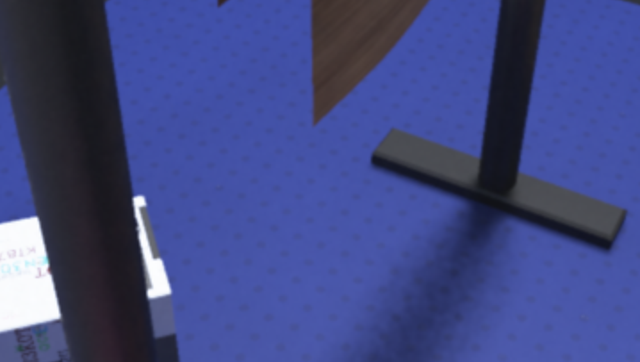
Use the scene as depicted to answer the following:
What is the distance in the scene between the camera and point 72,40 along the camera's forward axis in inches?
9.67

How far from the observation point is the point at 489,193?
685 mm

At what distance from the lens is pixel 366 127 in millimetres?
749

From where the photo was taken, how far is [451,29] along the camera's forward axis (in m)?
0.835

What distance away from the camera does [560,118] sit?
757mm
